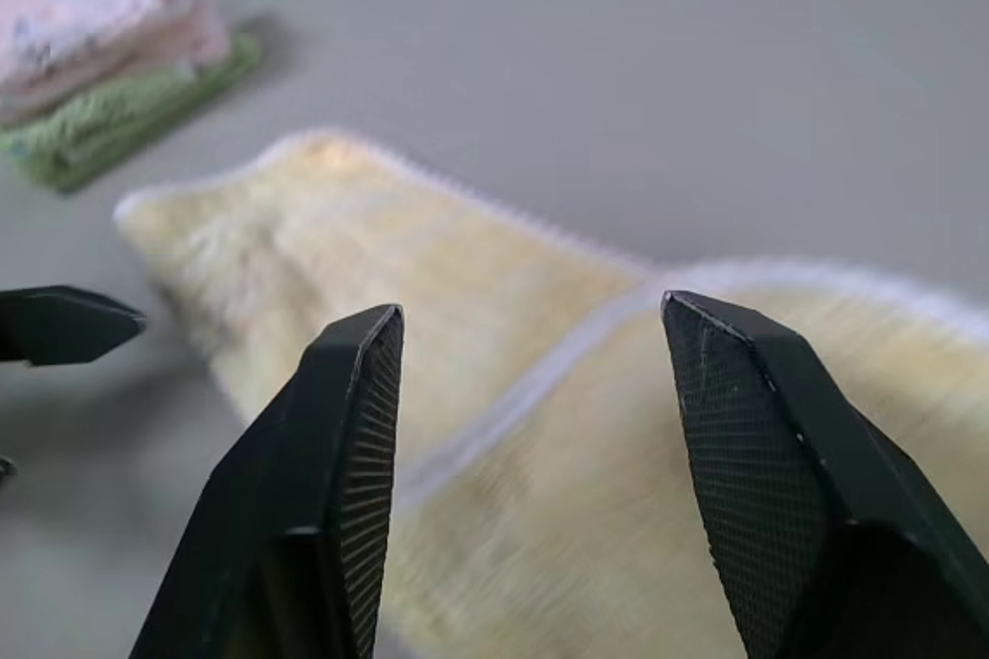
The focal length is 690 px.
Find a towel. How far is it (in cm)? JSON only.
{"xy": [123, 113], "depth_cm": 42.7}
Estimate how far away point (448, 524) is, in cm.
17.6
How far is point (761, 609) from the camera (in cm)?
7.1
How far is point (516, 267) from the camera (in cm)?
23.6
